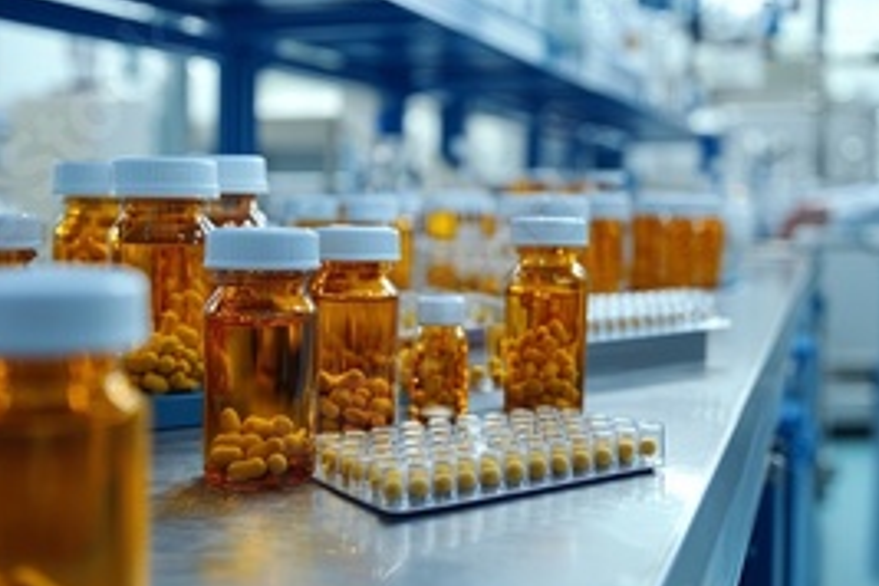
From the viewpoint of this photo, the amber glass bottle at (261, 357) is 24.0 inches away.
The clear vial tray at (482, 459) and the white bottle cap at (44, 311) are 9.6 inches apart.
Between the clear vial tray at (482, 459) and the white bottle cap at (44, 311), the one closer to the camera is the white bottle cap.
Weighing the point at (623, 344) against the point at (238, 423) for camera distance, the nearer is the point at (238, 423).
